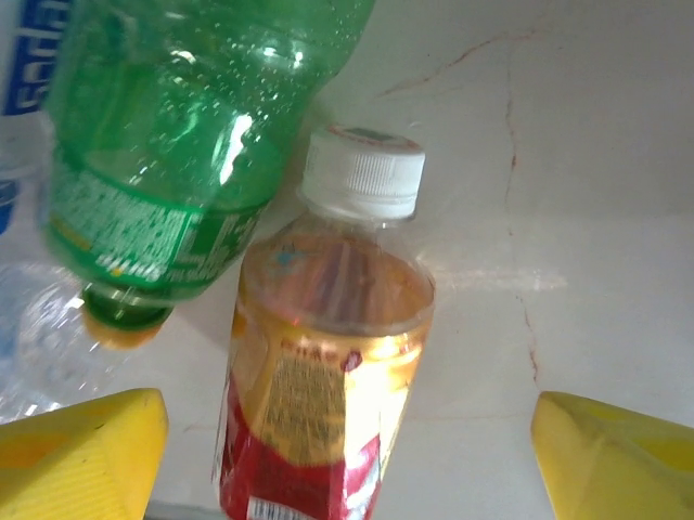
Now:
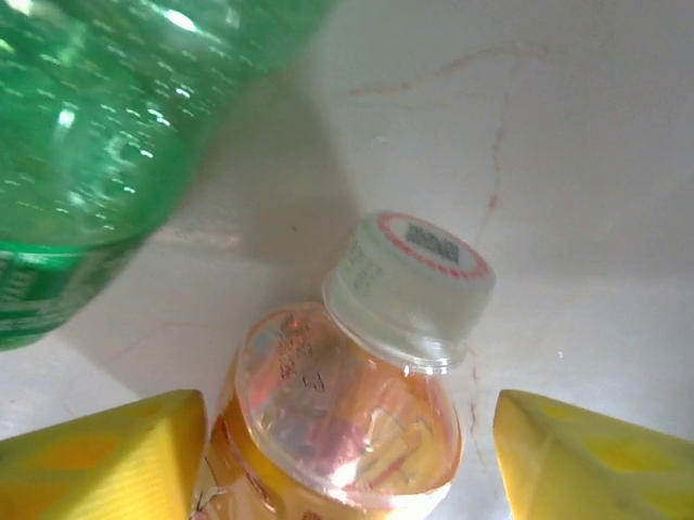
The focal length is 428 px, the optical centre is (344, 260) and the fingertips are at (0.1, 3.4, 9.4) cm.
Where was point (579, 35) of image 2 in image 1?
[557, 15]
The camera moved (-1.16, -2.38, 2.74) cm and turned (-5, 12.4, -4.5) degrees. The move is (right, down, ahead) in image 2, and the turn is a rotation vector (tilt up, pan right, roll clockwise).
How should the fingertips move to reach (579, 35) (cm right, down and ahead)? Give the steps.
In image 1: (557, 15)
Lens distortion: small
Without the rotation = (557, 15) rotated by (5, -12.4, 4.5) degrees = (478, 0)
Parallax in x = 478 - 579 = -101 px
Pixels from centre = 478 - 344 = 134 px
Depth = (focal length × move right - pixels from centre × move ahead) / parallax = (428 × (-1.16) - 134 × 2.74) / (-101) = (-496.48 - 367.16) / (-101) = -863.64 / (-101) = 8.6 cm
Right of the camera ≈ 4.8 cm
Down from the camera ≈ -4.6 cm
Offset = (right, down, depth) - fingertips = (4.8, -4.6, 8.6) - (0.1, 3.4, 9.4) = (4.7, -8.0, -0.8) cm
Between the fingers? no
